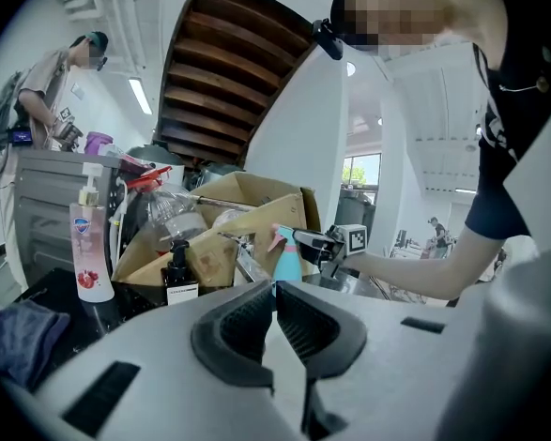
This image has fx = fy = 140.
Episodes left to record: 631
Input: Who's farther from the camera here, the surface at (262, 165) or the small black pump bottle seen at (179, 273)? Use a full sentence.
Output: Looking at the surface at (262, 165) and the small black pump bottle seen at (179, 273), the one further back is the surface at (262, 165).
Input: How far back is the surface at (303, 99) relative to the surface at (226, 215), as seen by the camera? Measure in cm. Use a full sentence.
Output: How much farther the surface at (303, 99) is than the surface at (226, 215) from the camera: 59.1 centimeters.
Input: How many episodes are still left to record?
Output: There are 631 episodes left to record.
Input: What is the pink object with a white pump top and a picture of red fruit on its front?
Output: It is a pump bottle, which looks like hand soap.
Input: Please report the distance between the lens and the surface at (191, 264). Measure in cm. Use a full sentence.
Output: The distance between the lens and the surface at (191, 264) is 29.6 centimeters.
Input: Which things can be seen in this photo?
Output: In view are a pink pump bottle, a dark pump bottle, a teal spray bottle, a cardboard box of items, a dark cloth, a grey drawer unit, a wooden staircase, a gripper and some people.
Input: Quick one: depth of the surface at (239, 266)? Measure in cm. Use a full sentence.
Output: From the viewpoint of this photo, the surface at (239, 266) is 30.6 centimeters away.
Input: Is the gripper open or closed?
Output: Slightly open
